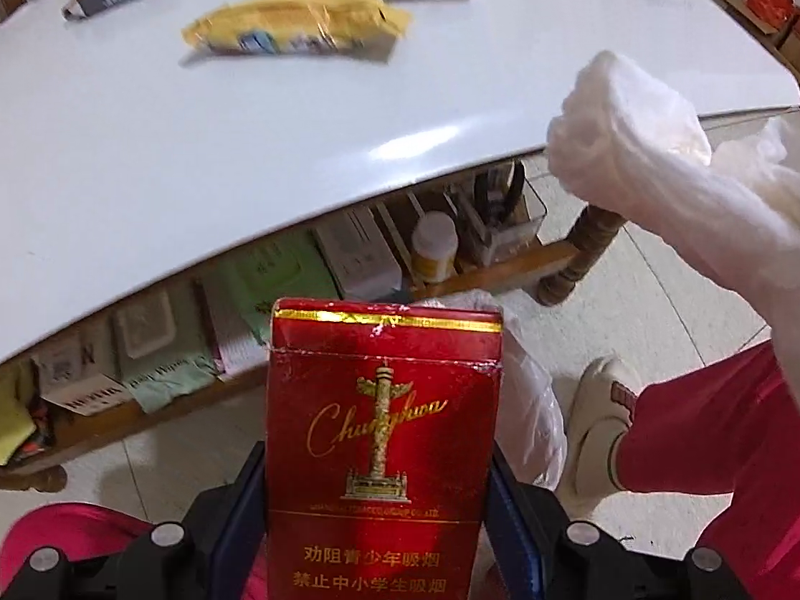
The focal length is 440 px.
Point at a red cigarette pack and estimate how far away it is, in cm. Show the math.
Position in the image: (381, 398)
Endpoints: (266, 457), (487, 472)
Apparent size = √((487 - 266)² + (472 - 457)²) = 222 px
Actual size ≈ 5.4 cm
Distance from the camera = focal length · actual size / apparent size = 440 · 5.4 / 222 = 10.7 cm
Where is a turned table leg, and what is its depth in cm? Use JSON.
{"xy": [596, 226], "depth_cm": 48.1}
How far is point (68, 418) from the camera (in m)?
0.47
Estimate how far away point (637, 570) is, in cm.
6.7
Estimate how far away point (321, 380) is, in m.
0.10
